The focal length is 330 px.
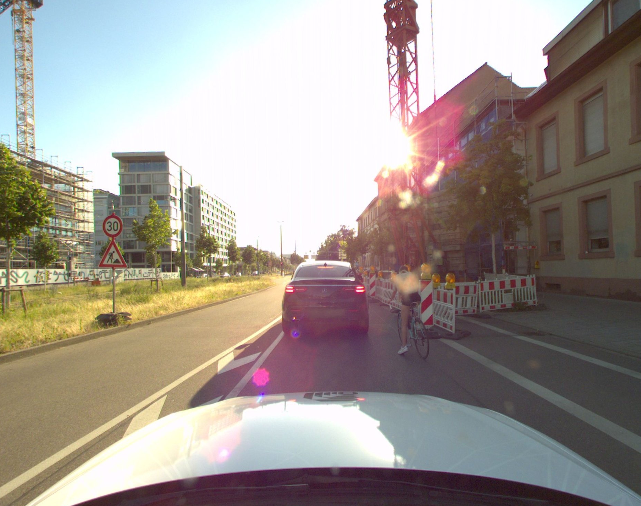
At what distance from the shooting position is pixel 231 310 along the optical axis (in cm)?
1241

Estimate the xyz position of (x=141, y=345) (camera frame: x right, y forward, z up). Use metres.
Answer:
(-3.60, 6.69, -1.84)

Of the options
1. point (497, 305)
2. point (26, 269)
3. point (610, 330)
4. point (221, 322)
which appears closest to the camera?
point (610, 330)

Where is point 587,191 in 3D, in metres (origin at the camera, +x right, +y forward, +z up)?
(9.91, 12.30, 2.23)

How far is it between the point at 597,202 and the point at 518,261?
16.3ft

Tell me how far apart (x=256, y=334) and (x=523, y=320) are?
716 centimetres

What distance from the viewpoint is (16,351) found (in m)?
5.88

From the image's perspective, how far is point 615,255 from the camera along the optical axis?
11.1 metres

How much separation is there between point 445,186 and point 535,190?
19.6 feet

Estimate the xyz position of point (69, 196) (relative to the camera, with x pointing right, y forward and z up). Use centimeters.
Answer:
(-4491, 6098, 994)

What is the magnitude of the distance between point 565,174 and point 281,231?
209 feet

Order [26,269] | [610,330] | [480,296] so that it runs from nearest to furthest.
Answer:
1. [610,330]
2. [480,296]
3. [26,269]

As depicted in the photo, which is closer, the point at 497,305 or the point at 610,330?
the point at 610,330

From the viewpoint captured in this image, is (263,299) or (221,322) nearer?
(221,322)

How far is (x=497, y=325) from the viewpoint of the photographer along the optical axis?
28.3 ft

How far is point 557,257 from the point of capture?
45.3 feet

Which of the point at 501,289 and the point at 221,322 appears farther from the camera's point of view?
the point at 501,289

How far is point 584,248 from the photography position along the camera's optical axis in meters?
12.5

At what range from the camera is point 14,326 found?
8681 mm

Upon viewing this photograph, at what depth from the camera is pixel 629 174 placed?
1063 cm

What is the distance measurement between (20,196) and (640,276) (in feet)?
65.0

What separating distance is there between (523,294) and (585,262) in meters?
3.84

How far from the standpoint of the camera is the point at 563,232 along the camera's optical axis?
1351 centimetres
